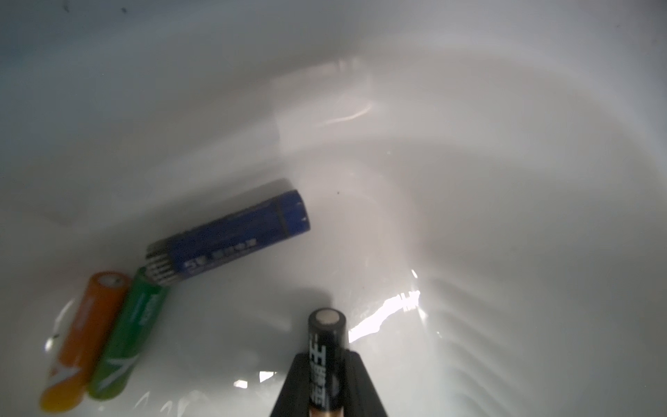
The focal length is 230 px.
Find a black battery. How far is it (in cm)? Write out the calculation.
Position in the image: (327, 332)
Edge pixels: (309, 362), (344, 362)
Size in pixels = 344 − 309 = 35 px
Real size ≈ 1.2 cm
Distance = focal length × real size / size in pixels = 230 × 1.2 / 35 = 7.9 cm
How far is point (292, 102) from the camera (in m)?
0.069
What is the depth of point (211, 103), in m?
0.066
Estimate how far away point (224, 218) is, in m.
0.073
